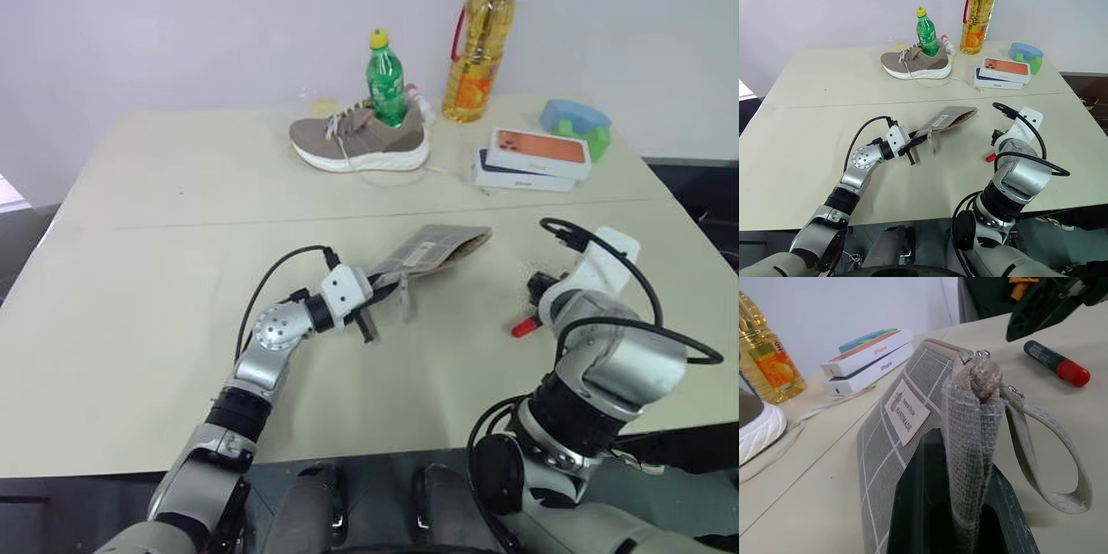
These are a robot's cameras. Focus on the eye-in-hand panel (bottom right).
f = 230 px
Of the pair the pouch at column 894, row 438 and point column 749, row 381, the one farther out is point column 749, row 381.
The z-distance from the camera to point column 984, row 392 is 6.0 centimeters.
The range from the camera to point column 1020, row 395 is 7.2 centimeters.
